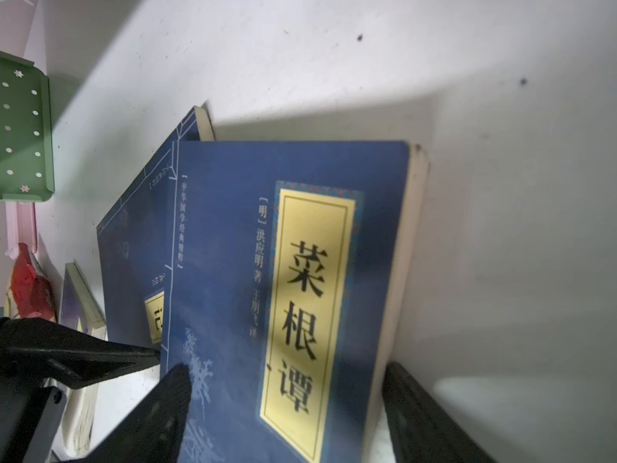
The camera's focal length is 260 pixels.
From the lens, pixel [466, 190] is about 8.6 centimeters away.
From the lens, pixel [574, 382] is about 7.6 centimeters away.
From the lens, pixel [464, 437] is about 6.7 centimeters away.
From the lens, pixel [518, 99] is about 7.7 centimeters away.
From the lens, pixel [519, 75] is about 7.7 centimeters away.
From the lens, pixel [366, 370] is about 8.3 centimeters away.
